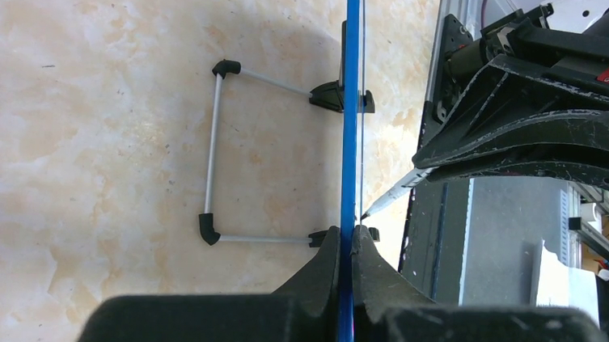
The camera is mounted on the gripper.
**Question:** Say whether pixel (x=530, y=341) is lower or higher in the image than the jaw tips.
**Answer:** lower

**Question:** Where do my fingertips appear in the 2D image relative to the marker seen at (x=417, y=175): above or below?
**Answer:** below

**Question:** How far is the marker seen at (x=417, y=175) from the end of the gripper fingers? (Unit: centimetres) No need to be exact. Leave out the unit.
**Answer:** 10

